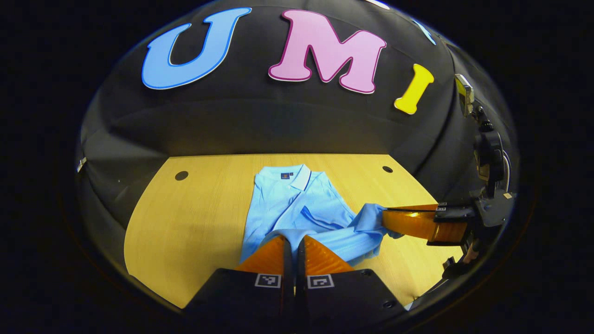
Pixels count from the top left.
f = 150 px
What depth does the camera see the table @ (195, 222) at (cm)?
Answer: Around 27.0 cm.
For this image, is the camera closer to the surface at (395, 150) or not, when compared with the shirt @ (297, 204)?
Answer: No.
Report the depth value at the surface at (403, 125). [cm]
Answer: Around 53.0 cm.
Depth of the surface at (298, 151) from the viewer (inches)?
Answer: 22.7 in.
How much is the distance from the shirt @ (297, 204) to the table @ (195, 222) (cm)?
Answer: It comes to 26.4 cm.
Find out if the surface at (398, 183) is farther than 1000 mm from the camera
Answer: No.
